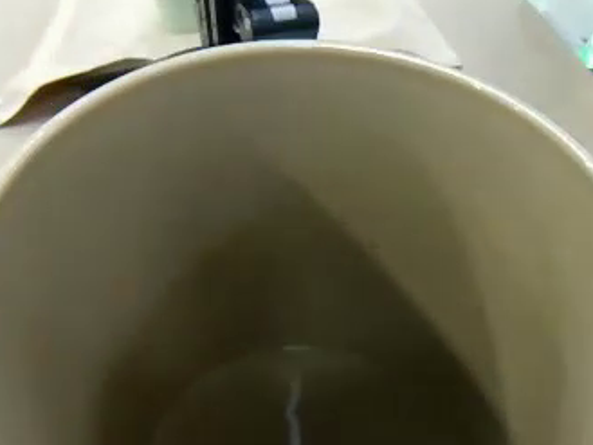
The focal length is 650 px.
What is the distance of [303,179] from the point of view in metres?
0.13

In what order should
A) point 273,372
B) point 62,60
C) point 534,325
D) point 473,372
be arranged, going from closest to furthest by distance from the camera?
point 534,325
point 473,372
point 273,372
point 62,60

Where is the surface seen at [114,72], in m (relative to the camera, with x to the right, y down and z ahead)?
(-0.146, -0.121, 0.504)

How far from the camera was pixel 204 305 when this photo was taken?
144mm

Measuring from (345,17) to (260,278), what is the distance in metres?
0.45

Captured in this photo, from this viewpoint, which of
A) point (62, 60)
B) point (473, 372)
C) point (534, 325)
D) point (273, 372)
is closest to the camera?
point (534, 325)

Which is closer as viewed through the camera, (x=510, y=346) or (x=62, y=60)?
(x=510, y=346)

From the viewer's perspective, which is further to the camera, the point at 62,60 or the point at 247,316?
the point at 62,60

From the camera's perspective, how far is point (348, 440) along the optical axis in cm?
16.6

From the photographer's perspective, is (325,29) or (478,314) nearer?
(478,314)

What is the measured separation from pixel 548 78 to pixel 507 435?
0.44 m

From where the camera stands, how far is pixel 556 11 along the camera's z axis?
826 millimetres

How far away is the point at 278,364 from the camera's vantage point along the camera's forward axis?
0.530 ft

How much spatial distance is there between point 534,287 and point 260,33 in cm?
14.8

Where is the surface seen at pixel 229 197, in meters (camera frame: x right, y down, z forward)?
(-0.013, -0.005, 0.131)

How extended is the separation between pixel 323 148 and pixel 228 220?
0.03 meters

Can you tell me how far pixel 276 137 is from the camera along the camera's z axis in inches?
4.94

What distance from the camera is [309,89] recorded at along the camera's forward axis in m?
0.12

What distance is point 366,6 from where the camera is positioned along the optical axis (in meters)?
0.56

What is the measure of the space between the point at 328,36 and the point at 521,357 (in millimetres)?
434

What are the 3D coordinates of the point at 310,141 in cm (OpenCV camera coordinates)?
(0.3, -1.6, 12.6)

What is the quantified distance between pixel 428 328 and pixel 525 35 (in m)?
0.49

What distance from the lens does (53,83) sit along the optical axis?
0.53 meters
